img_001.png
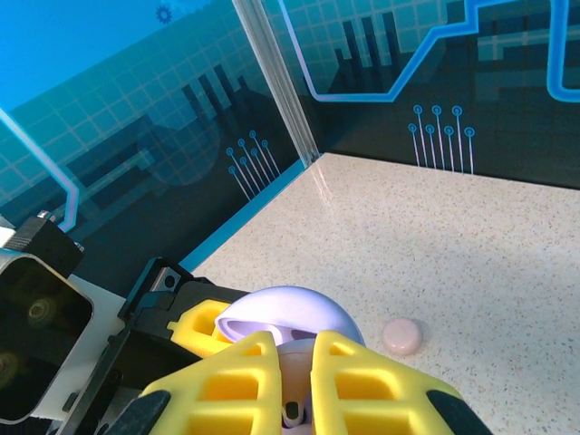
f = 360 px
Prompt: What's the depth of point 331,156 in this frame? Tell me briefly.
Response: It's 89.2 centimeters away.

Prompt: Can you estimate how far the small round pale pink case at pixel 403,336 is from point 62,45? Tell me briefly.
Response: Roughly 69.2 centimeters.

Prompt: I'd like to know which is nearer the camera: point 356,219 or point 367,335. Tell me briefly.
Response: Point 367,335 is closest.

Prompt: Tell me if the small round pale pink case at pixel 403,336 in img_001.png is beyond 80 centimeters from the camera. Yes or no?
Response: no

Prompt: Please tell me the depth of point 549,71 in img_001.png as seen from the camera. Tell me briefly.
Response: Its depth is about 46.5 centimeters.

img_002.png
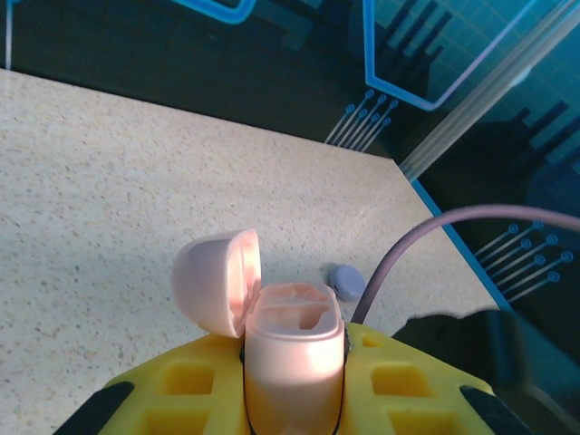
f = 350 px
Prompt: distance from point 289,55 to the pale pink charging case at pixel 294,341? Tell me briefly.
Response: Around 52.9 centimeters, point to point.

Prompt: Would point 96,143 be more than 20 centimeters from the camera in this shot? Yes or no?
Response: yes

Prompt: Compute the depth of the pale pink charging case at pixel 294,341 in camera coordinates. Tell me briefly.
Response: Roughly 6.8 centimeters.

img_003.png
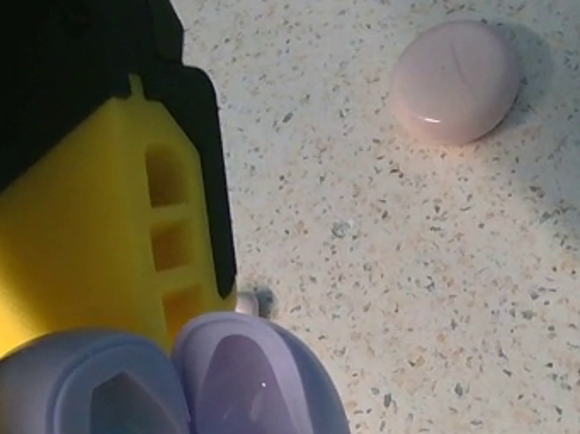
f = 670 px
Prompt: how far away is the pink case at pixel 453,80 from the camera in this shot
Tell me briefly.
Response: Close to 24.9 centimeters.

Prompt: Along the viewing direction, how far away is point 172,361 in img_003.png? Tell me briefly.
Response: That's 9.9 centimeters.

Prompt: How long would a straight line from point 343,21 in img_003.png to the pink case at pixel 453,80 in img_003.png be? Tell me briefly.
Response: Estimated: 8.2 centimeters.

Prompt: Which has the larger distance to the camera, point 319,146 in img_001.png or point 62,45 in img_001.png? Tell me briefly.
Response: Point 319,146 in img_001.png is further away.

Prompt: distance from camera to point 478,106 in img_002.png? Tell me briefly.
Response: Roughly 74.2 centimeters from the viewpoint.

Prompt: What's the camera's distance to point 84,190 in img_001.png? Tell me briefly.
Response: 65.2 centimeters.

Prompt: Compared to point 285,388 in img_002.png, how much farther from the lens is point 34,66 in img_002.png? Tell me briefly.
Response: Around 34.1 centimeters, I think.

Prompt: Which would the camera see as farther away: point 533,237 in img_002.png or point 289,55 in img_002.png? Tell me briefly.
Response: Point 533,237 in img_002.png is further.

